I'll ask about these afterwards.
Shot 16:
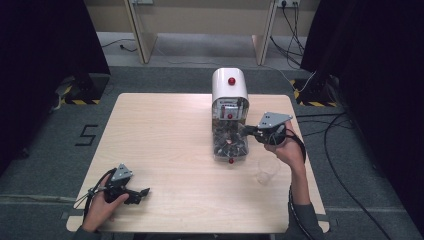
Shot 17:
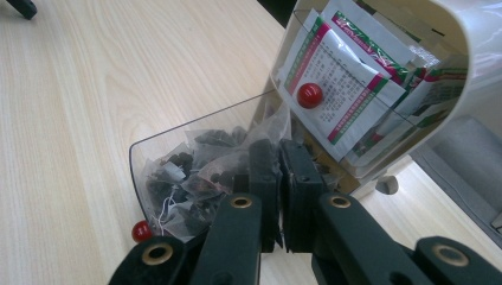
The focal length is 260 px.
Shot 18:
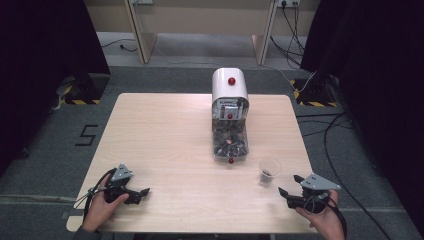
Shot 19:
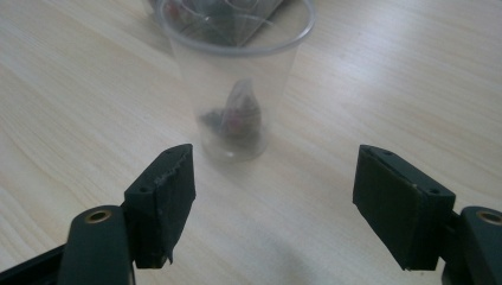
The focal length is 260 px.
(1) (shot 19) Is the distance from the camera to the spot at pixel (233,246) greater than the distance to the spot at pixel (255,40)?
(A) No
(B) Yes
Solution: A
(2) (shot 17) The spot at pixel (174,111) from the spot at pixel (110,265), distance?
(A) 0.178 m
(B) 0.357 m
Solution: A
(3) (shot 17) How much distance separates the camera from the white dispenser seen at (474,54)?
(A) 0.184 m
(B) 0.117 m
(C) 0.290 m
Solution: B
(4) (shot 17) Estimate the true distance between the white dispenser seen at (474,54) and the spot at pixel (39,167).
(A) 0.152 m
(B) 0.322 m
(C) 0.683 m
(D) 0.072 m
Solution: B
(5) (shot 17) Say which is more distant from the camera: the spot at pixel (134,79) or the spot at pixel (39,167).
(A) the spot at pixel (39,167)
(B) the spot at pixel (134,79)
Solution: B
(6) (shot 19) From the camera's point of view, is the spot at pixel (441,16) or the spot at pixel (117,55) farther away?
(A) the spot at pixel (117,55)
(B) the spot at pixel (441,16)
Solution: B
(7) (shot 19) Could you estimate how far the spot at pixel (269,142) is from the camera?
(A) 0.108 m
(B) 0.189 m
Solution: B
